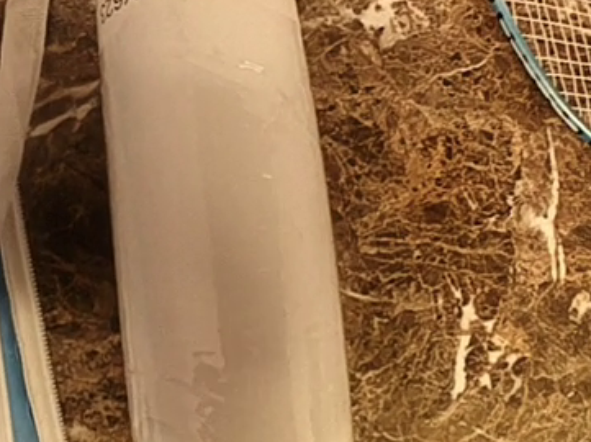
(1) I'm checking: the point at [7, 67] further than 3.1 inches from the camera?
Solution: Yes
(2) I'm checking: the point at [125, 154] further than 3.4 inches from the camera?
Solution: Yes
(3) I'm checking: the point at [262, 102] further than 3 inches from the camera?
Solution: Yes
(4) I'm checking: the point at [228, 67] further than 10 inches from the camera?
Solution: No
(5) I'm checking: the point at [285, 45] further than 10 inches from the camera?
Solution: No
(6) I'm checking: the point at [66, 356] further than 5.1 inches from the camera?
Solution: Yes
